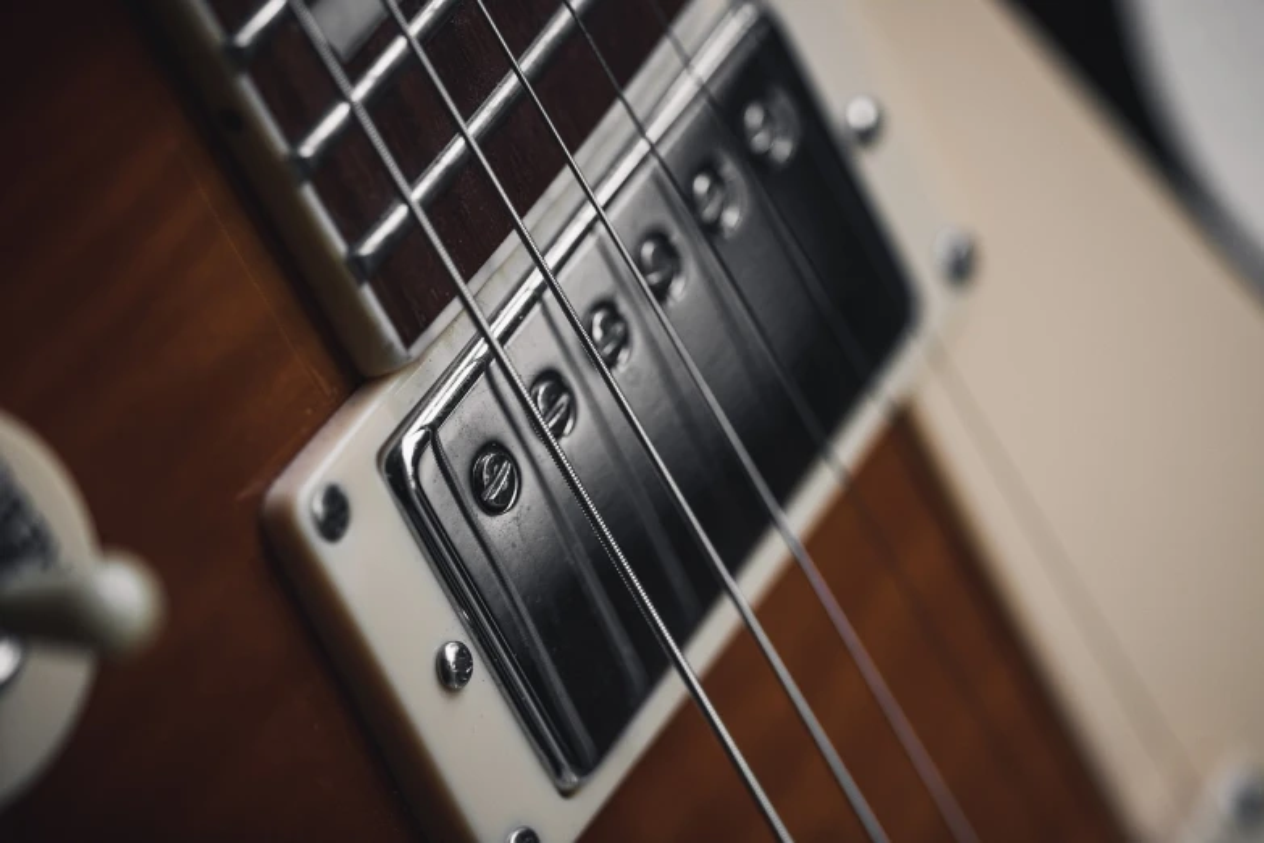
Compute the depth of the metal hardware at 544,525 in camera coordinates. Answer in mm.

183

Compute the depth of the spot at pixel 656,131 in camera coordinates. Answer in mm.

199

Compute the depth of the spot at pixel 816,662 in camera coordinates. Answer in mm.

220

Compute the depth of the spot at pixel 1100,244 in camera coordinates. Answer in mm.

248

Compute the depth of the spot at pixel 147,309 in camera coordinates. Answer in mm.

163

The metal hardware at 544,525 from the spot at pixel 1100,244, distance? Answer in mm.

102

